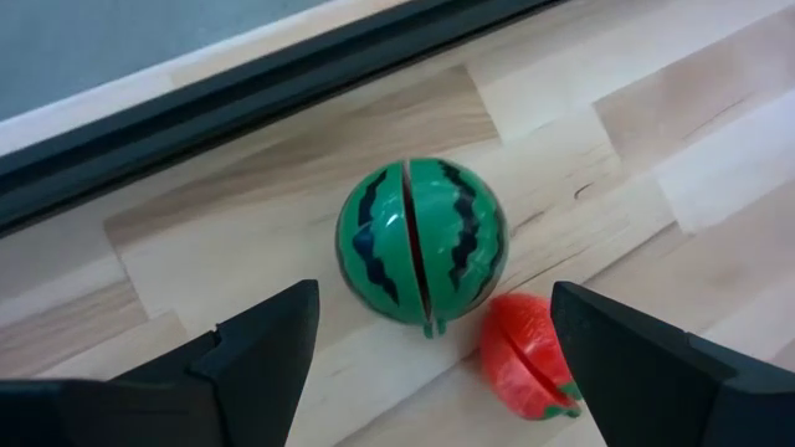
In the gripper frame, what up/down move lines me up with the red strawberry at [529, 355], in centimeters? It's 4.1 centimeters down.
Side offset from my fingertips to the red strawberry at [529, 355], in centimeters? I'd say 3.8 centimeters to the right.
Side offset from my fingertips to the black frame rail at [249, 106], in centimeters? I'd say 7.0 centimeters to the left.
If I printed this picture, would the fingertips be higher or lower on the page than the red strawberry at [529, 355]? The fingertips are higher in the picture.
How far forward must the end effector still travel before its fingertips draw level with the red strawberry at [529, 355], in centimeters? About 2.9 centimeters.
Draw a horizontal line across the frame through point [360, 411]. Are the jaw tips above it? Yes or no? Yes.
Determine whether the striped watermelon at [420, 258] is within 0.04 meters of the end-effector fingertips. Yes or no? yes
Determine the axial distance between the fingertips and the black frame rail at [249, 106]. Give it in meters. About 0.067 meters along the axis.
